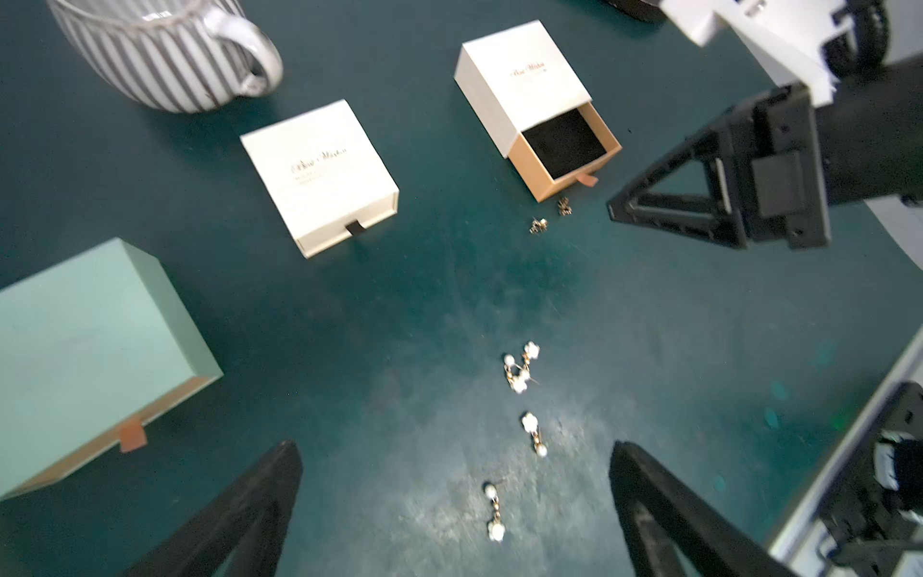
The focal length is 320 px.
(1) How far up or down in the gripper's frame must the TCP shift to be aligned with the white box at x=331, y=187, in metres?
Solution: In the end effector's frame, the vertical correction needed to align with the white box at x=331, y=187 is 0.043 metres up.
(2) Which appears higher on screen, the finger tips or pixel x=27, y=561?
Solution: The finger tips are higher in the camera image.
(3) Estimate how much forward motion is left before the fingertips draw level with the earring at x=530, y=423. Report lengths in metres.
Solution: Approx. 0.111 metres.
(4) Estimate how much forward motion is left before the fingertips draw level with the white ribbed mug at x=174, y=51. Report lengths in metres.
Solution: Approx. 0.167 metres.
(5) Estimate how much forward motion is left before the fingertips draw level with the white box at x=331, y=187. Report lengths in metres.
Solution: Approx. 0.158 metres.
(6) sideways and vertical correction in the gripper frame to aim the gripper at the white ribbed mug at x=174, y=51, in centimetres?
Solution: The gripper should go 16.9 centimetres left and 11.6 centimetres up.
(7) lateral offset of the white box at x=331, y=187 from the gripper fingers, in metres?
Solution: Roughly 0.085 metres left.
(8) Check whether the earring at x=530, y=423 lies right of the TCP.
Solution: yes
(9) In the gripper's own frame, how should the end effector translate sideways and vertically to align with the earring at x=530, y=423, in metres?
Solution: In the tool frame, pointing the fingers straight at the earring at x=530, y=423 calls for a shift of 0.054 metres right and 0.113 metres down.
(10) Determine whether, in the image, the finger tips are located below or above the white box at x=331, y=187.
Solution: In the image, the finger tips are below the white box at x=331, y=187.
